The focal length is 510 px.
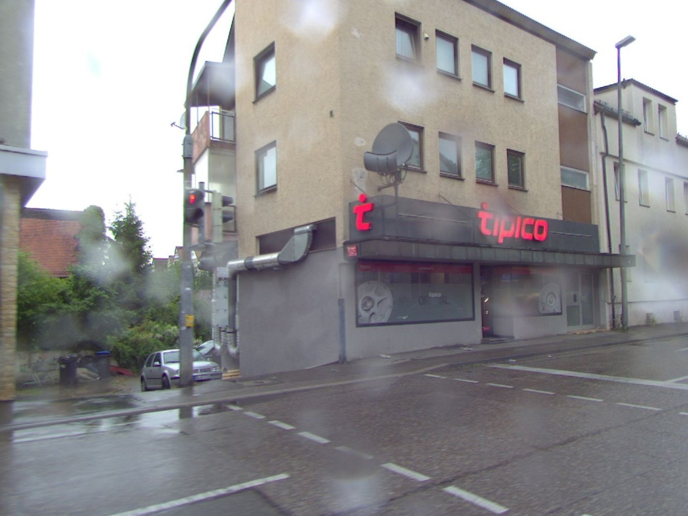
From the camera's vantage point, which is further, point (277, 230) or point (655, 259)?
point (655, 259)

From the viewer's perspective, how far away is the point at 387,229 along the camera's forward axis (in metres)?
11.1

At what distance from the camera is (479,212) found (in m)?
13.0

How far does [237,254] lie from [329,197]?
4.89 m

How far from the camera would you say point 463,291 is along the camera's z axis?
14.3 meters

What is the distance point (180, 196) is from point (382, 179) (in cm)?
572

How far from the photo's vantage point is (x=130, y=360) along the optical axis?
23.1 metres

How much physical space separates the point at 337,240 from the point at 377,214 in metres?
1.20

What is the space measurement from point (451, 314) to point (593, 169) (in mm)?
9275

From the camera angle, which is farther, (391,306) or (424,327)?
(424,327)

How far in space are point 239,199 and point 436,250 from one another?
21.8 ft

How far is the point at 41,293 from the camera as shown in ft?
72.1

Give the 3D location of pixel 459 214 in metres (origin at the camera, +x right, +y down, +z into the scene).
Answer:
(2.77, -1.01, 12.58)

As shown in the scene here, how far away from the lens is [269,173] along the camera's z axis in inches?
562

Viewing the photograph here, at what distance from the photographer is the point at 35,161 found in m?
7.44

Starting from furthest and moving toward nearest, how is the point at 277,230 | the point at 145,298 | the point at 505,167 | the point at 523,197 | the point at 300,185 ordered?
1. the point at 145,298
2. the point at 505,167
3. the point at 523,197
4. the point at 277,230
5. the point at 300,185

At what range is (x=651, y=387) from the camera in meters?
7.80

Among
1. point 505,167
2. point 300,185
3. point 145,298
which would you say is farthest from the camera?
point 145,298

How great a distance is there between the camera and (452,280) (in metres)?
14.7

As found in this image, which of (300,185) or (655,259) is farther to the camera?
(655,259)

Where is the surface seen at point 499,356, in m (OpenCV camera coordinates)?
(3.49, 2.13, 11.63)

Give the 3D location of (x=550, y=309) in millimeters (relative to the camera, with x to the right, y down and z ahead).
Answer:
(6587, 1590, 16732)

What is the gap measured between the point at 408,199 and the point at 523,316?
6658 mm
